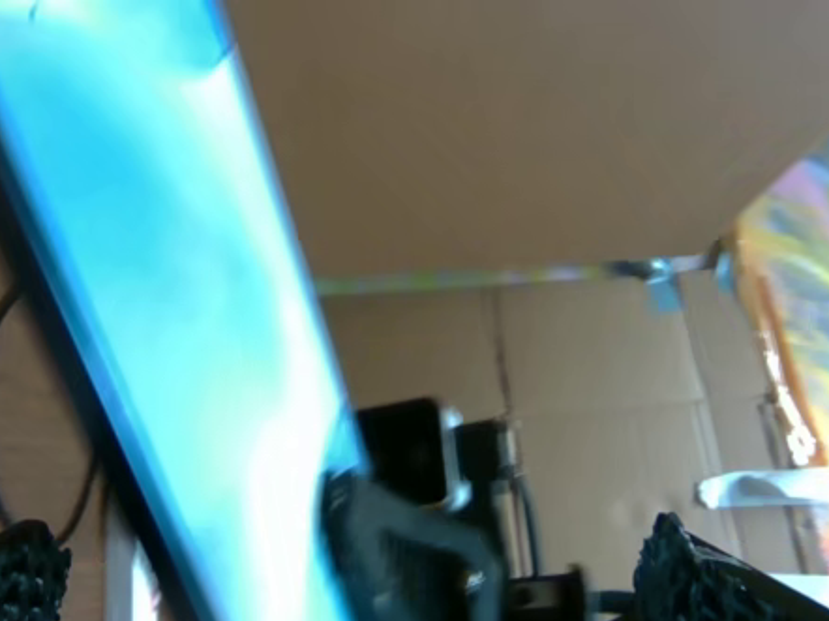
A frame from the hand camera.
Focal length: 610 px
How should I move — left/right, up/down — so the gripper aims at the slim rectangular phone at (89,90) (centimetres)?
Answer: 3.6 centimetres to the left, 6.6 centimetres up.
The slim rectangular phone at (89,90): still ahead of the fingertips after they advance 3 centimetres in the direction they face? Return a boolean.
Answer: False
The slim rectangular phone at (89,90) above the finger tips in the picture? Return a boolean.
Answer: True.
